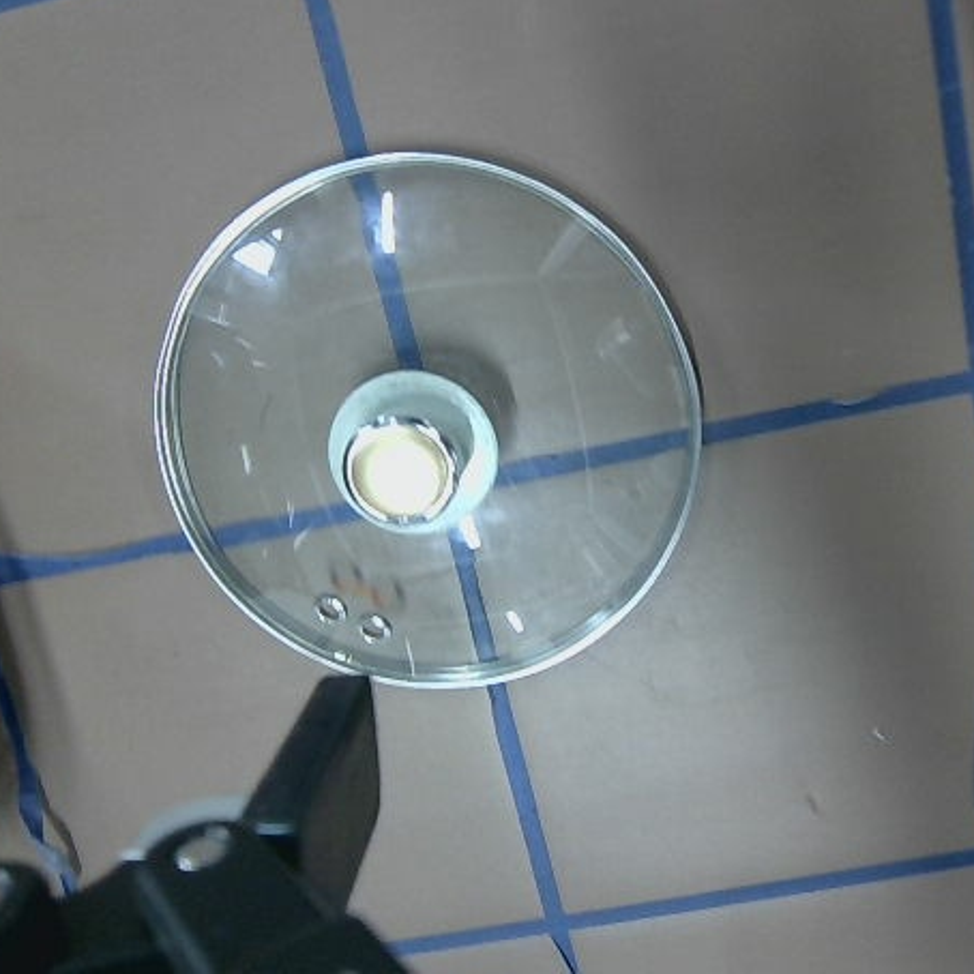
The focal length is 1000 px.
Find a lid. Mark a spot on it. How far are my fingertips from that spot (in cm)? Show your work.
Where the fingertips would meet: pixel (675, 699), depth: about 15.9 cm
Lid: pixel (430, 393), depth: about 39.6 cm
Forward = object depth - fingertip depth = 39.6 - 15.9 = 23.7 cm
Right of the fingertips: about -8.0 cm
Down from the fingertips: about -6.3 cm
Straight-line distance = sqrt(forward^2 + right^2 + down^2) = sqrt(23.7^2 + (-8.0)^2 + (-6.3)^2) = 25.8 cm
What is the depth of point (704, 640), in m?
0.462
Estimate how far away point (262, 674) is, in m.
0.472
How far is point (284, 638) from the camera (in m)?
0.461
